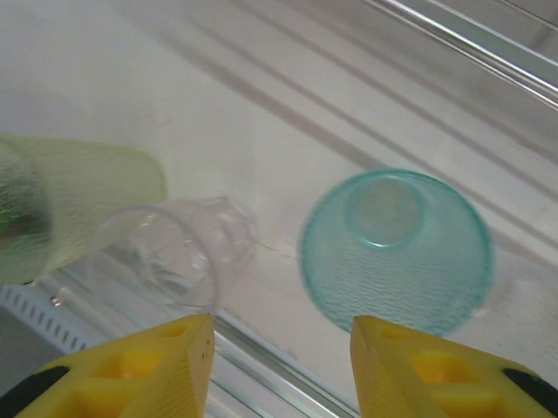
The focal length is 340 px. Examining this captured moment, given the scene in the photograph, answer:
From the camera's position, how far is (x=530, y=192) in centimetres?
20.6

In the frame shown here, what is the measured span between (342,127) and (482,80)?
0.086 m

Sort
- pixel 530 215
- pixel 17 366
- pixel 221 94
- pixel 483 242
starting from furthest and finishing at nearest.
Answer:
pixel 17 366 → pixel 221 94 → pixel 530 215 → pixel 483 242

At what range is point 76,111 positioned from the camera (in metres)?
0.282

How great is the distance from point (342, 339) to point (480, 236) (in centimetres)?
15.9

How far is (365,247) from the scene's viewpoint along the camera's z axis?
143mm

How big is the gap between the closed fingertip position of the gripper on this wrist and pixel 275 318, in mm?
185

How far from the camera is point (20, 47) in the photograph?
0.934 ft

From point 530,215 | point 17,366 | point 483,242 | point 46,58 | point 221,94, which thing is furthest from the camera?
point 17,366

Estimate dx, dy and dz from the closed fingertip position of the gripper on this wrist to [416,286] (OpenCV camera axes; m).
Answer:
(0.056, -0.002, 0.046)

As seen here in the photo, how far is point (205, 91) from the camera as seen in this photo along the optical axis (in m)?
0.249

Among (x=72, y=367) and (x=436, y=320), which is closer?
(x=72, y=367)

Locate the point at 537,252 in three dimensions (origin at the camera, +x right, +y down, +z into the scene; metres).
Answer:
(0.163, 0.028, 0.212)

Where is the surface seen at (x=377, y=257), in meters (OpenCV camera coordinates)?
(0.041, 0.020, 0.142)

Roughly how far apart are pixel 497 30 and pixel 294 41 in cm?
11.9

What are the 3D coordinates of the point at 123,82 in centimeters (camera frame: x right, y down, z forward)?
(-12.0, -9.9, 26.5)

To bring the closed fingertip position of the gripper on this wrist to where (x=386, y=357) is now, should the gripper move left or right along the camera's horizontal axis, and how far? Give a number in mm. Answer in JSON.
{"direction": "right", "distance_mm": 21}

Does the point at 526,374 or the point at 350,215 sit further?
the point at 350,215

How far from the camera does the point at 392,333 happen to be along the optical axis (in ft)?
0.258

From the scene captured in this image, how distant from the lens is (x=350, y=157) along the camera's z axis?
0.758ft

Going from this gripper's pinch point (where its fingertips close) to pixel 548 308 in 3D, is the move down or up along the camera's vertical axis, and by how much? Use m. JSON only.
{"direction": "down", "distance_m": 0.030}

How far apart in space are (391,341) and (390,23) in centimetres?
20.1

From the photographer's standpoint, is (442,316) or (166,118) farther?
(166,118)

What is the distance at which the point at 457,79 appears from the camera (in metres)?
0.205

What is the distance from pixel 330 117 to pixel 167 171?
13.2 cm

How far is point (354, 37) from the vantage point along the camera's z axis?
215 millimetres

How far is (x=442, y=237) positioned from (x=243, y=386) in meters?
0.232
